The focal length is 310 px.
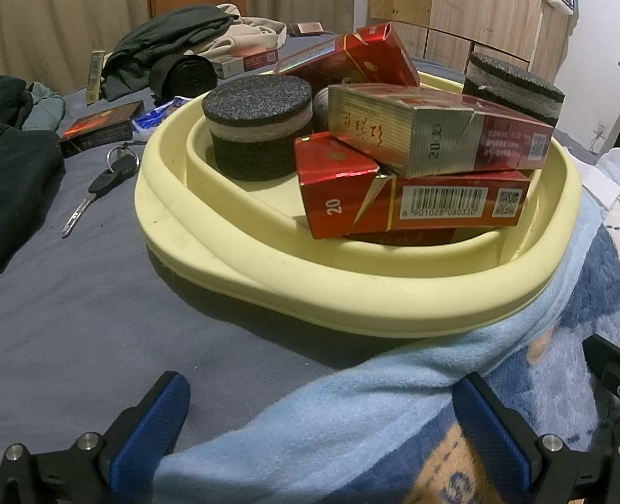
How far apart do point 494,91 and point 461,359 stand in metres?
0.143

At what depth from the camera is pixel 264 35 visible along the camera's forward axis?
39.2 cm

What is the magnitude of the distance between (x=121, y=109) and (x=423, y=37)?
74.65 inches

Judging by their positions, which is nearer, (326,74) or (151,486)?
(151,486)

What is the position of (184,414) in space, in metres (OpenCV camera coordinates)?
(-0.046, 0.057, 0.095)

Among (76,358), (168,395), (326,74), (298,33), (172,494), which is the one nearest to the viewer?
(172,494)

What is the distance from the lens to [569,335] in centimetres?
10.0

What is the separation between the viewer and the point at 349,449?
0.250 ft

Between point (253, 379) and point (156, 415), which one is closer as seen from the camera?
point (156, 415)

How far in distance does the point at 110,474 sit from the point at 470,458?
0.342ft

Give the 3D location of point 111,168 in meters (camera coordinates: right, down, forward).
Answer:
(-0.152, -0.068, 0.200)

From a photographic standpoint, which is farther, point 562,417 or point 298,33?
point 298,33

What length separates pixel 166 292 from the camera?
0.137m

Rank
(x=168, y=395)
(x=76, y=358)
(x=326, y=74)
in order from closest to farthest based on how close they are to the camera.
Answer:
(x=168, y=395), (x=76, y=358), (x=326, y=74)

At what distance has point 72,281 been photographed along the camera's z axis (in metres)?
0.143

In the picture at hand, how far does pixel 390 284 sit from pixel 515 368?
0.070 m

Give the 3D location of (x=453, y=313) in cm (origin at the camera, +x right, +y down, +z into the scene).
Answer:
(4.0, 1.6, 7.9)

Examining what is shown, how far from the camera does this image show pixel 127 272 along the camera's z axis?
0.478 feet

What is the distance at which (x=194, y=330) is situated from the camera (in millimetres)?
123

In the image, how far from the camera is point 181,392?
0.313 feet

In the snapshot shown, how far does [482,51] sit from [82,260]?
187.4cm

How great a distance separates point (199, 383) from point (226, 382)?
0.011 meters

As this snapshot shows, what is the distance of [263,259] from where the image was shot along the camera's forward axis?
0.094 meters
